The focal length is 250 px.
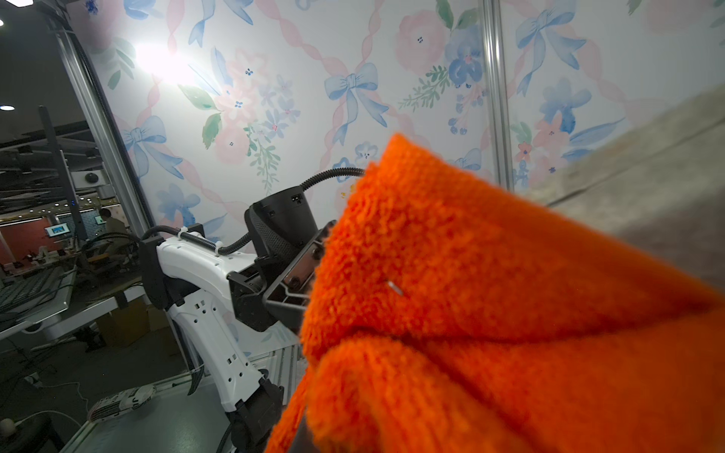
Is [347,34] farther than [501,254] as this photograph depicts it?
Yes

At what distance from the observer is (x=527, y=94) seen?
2.125 feet

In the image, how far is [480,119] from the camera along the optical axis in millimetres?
743

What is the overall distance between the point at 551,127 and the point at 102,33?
3.514 ft

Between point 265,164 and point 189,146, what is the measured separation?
0.623 feet

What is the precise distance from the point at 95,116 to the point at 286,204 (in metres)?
0.671

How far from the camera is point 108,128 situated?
60.7 centimetres

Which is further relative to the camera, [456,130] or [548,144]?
[456,130]

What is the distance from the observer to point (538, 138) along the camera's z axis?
2.123 feet

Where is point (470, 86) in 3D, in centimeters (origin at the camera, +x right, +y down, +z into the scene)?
(35.3, -37.3, 72.1)

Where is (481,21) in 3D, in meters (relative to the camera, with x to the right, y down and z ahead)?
(0.366, -0.517, 0.684)

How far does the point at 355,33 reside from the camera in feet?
2.101

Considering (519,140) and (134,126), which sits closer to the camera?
(134,126)

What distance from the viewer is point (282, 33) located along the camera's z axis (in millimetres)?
613

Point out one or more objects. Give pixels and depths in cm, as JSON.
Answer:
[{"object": "cloth", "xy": [471, 293], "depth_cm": 5.5}]

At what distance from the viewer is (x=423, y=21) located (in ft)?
2.181

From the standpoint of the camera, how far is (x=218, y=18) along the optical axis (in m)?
0.592

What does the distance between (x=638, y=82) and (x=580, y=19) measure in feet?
0.547
